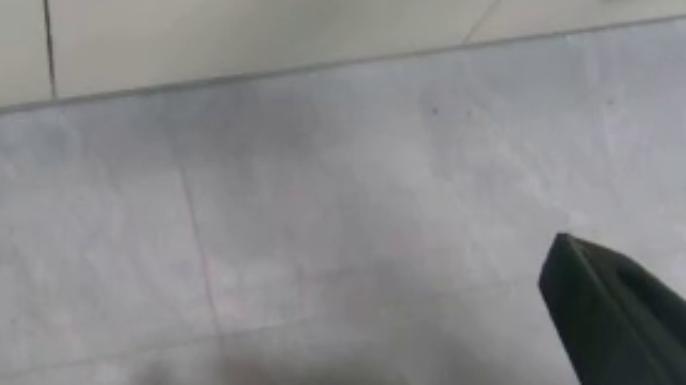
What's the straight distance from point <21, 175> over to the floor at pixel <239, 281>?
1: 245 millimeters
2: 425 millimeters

1

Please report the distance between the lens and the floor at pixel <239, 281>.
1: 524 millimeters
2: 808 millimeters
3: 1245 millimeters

2

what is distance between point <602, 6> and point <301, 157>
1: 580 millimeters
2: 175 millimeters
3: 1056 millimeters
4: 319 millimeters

4

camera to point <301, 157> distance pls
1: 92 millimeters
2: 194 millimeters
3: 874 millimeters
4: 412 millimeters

3

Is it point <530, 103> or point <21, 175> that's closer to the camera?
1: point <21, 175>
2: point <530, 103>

1

